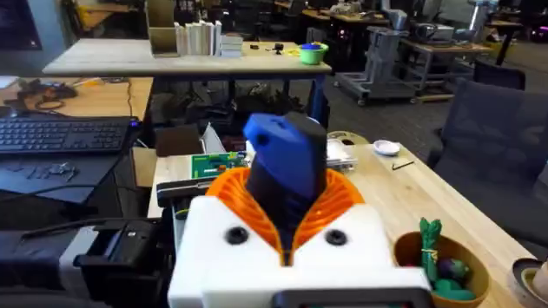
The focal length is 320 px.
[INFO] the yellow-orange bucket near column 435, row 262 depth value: 51.4 cm
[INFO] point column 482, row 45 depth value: 375.5 cm
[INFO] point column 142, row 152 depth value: 114.6 cm
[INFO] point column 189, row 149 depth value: 118.4 cm
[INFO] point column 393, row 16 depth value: 351.0 cm
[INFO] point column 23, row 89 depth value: 133.8 cm
